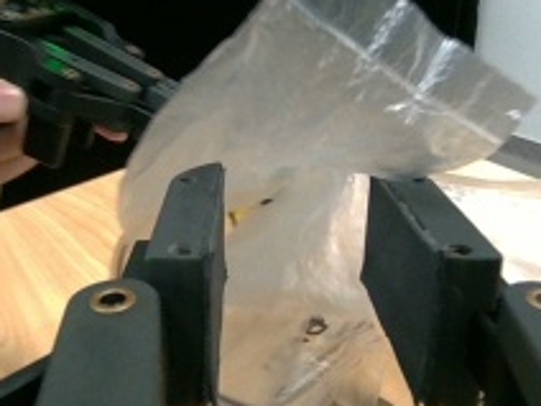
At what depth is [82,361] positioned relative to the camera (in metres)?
0.058

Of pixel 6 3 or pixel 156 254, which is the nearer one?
pixel 156 254

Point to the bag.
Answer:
(322, 128)

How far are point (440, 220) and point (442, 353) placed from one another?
0.062ft

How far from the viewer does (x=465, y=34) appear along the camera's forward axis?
1.673 m

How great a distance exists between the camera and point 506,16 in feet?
5.682

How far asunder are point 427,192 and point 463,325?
0.084 ft

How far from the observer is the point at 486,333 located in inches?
2.84

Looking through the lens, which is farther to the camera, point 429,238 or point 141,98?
point 141,98

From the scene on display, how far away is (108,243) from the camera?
48.9 centimetres

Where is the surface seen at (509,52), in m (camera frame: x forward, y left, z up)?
(1.780, -0.761, 0.483)

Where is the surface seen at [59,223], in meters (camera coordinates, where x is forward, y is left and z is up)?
(0.517, 0.199, -0.019)

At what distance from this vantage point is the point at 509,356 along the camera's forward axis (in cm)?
6.6

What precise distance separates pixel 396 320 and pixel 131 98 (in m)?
0.158

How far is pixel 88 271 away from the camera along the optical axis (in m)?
0.454

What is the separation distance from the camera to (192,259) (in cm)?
7.3

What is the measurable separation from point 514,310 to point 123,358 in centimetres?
4.6

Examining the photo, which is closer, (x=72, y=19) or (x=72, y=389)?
(x=72, y=389)
